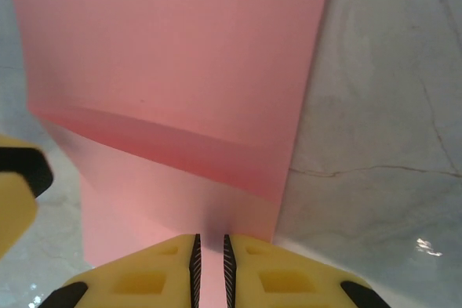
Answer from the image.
1. Would you say the paper at (172,46) is left or right of the gripper?
left
2. In the wrist camera image, does the gripper need to move up or down to point straight at the paper at (172,46)?
up
3. How far away from the viewer does the paper at (172,46) sit? (Unit: centimetres)
10.0 cm
